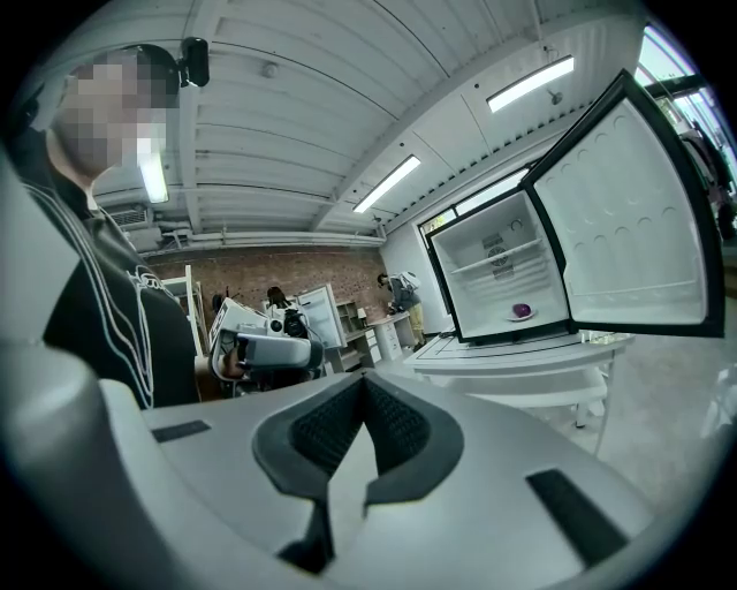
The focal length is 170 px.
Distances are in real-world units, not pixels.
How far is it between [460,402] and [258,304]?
290.2 centimetres

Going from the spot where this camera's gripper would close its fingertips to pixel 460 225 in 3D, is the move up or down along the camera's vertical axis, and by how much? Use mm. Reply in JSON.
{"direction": "up", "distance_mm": 289}

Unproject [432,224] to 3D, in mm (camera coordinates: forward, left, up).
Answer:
(3594, -1457, 1448)

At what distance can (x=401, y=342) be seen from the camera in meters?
3.585

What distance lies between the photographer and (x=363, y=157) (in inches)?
76.02

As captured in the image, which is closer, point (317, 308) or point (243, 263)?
point (317, 308)

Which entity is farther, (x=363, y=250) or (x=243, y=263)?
(x=363, y=250)

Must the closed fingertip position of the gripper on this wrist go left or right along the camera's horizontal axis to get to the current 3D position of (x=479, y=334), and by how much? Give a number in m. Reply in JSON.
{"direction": "right", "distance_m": 0.425}

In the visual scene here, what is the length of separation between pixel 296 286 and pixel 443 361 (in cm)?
277.6

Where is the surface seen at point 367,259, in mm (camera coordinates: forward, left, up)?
(4215, -27, 724)

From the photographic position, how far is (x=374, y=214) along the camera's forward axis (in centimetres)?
358.6

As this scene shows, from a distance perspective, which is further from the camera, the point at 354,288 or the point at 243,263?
the point at 354,288

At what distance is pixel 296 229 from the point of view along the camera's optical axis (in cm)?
310.4

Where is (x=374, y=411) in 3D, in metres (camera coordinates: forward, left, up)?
(0.090, -0.005, -0.072)

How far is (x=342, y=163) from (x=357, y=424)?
2.568 m

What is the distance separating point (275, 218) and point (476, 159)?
144.18 inches

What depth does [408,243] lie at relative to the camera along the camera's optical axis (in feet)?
12.887

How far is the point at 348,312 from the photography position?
130.46 inches

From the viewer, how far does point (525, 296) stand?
573mm

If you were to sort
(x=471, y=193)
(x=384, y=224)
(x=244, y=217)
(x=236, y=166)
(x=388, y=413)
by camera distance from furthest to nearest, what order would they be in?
(x=384, y=224) > (x=471, y=193) > (x=244, y=217) > (x=236, y=166) > (x=388, y=413)

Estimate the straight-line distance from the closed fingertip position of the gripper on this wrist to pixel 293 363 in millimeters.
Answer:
64

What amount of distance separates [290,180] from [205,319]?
2.216 metres

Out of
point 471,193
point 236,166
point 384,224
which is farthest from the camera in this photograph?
point 384,224

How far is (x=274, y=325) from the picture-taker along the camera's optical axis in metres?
0.221

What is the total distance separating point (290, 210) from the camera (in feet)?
8.461

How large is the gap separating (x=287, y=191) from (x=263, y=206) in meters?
0.489

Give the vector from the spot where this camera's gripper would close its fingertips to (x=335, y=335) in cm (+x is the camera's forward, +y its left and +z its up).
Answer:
(190.8, 36.4, -50.2)
